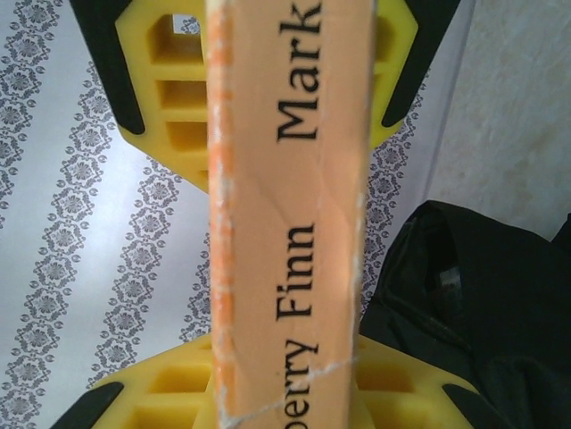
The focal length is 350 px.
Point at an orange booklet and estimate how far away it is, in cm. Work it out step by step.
Location: (290, 63)
Edge pixels: (211, 214), (364, 214)
Apparent span = 364 - 211 = 153 px
Real span ~ 2.3 cm
Depth = focal length * real span / apparent span = 350 * 2.3 / 153 = 5.3 cm
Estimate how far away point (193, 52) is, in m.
0.071
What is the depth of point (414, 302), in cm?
29.1
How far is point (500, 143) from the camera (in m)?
0.490
